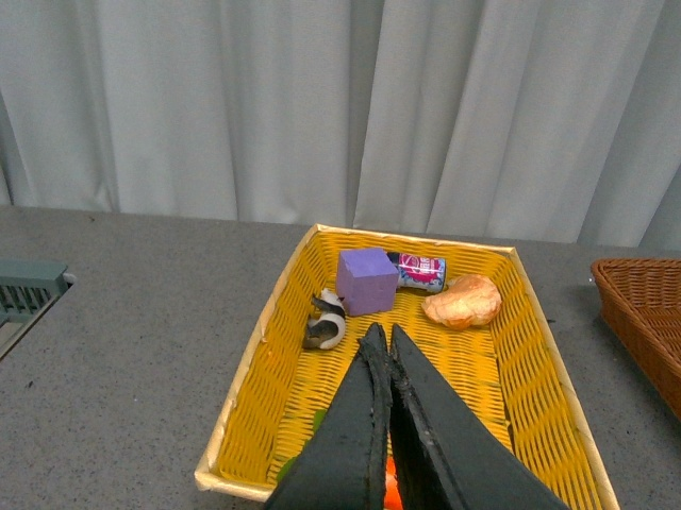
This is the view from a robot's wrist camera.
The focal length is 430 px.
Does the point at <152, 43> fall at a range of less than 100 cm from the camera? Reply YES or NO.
YES
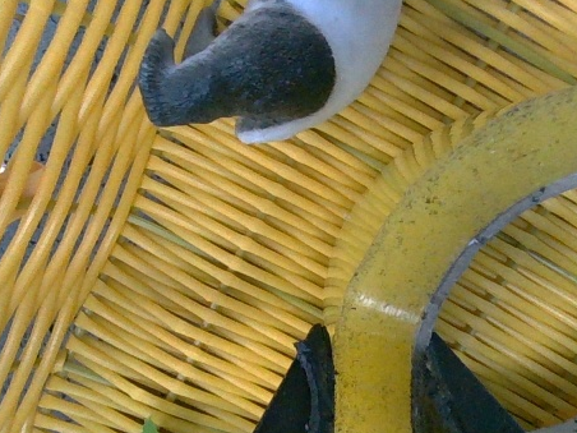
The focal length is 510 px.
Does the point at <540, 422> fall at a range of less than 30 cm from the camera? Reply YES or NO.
YES
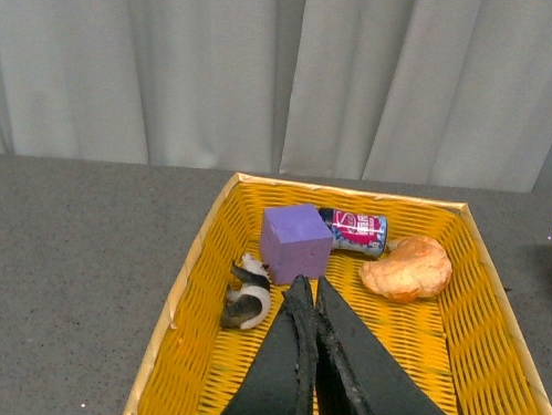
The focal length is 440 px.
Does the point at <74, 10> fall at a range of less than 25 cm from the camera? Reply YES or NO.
NO
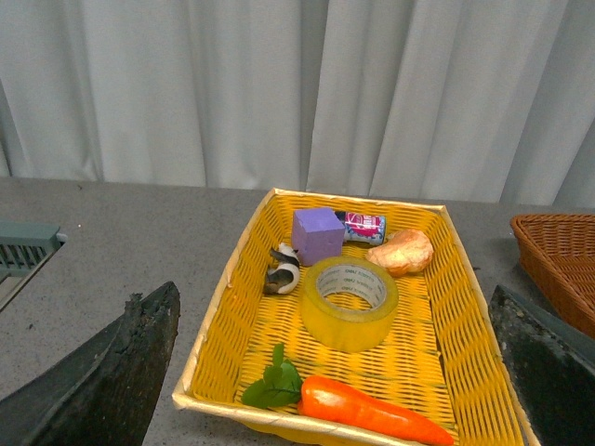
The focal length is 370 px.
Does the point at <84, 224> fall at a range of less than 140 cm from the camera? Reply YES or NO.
YES
